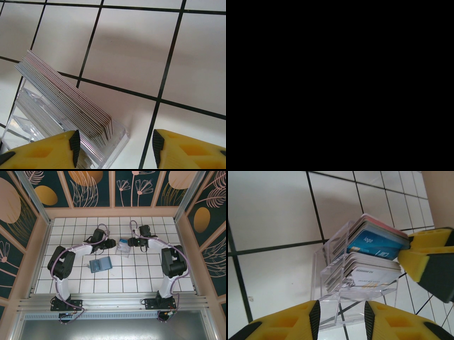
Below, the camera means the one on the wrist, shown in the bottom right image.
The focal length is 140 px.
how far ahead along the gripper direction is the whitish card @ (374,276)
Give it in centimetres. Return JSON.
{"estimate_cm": 6.1}

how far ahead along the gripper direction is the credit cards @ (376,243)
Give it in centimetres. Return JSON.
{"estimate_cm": 6.6}

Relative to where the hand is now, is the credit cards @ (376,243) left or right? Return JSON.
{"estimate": "right"}

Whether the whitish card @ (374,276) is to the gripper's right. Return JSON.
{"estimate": true}

